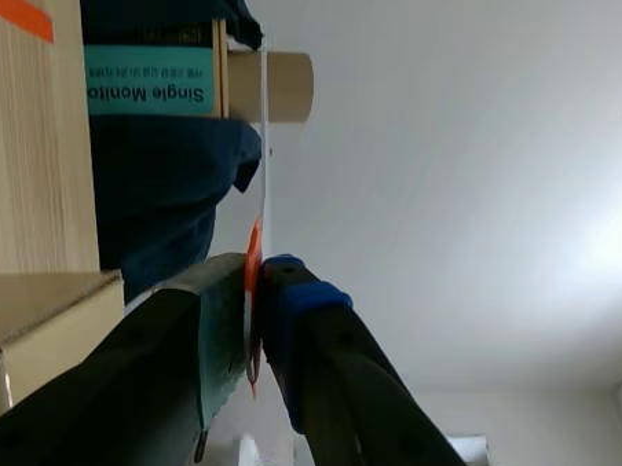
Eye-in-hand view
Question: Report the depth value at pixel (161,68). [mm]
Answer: The depth is 534 mm.

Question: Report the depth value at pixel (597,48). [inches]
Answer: It's roughly 41.9 in from the lens.

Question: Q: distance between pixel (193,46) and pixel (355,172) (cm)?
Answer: Roughly 80.6 cm.

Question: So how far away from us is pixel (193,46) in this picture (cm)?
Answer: I'd estimate 53.9 cm.

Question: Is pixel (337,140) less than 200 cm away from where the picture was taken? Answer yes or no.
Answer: yes

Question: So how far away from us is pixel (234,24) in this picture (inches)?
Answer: Its depth is about 22.3 in.

